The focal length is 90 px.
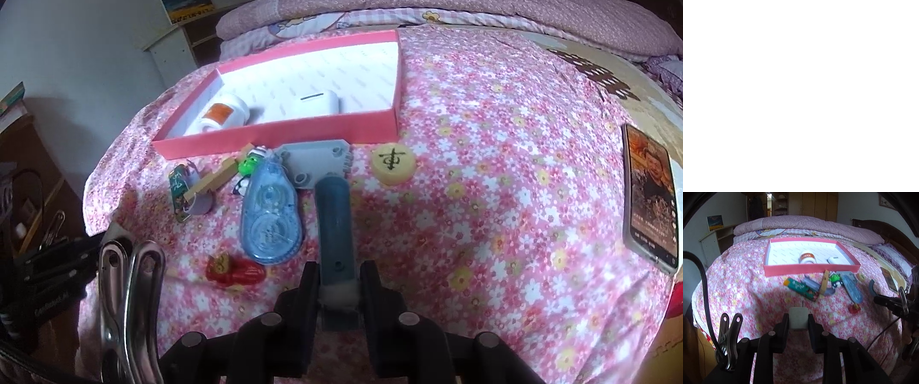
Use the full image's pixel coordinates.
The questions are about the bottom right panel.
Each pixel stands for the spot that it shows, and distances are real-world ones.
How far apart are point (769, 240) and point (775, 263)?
117 mm

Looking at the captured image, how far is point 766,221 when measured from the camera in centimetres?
57.4

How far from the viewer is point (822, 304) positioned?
0.17 meters

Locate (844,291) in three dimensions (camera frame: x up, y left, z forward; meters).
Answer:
(0.005, -0.111, 0.193)

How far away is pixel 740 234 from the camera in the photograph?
1.949 feet

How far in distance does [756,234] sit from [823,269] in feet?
2.44

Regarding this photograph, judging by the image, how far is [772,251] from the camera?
275 millimetres

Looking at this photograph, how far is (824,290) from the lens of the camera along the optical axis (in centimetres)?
16.6

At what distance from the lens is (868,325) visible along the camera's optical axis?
0.462ft

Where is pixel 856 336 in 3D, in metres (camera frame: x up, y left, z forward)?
(-0.081, -0.111, 0.129)

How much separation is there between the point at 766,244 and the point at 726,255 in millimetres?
208

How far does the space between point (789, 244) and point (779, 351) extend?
33.6 centimetres

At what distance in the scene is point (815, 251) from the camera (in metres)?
0.29

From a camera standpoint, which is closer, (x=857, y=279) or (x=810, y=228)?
(x=857, y=279)

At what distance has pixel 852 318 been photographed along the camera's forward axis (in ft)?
0.49

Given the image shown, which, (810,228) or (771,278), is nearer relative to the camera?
(771,278)

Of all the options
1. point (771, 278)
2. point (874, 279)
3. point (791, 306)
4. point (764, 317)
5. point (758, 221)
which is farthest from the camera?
point (758, 221)
